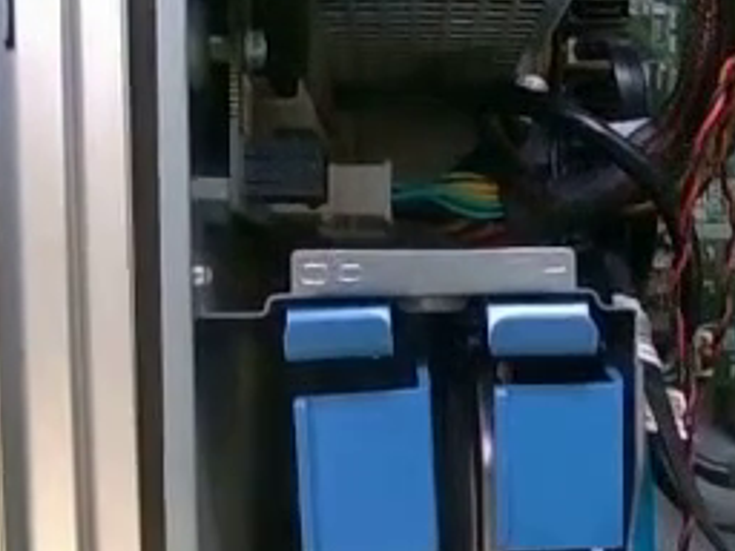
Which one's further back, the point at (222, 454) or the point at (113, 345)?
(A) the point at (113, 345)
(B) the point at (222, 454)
A
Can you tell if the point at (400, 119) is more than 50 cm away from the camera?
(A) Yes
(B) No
B
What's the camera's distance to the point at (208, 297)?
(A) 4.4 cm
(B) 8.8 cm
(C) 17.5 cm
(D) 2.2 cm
C
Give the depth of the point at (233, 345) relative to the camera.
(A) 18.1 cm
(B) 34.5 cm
A
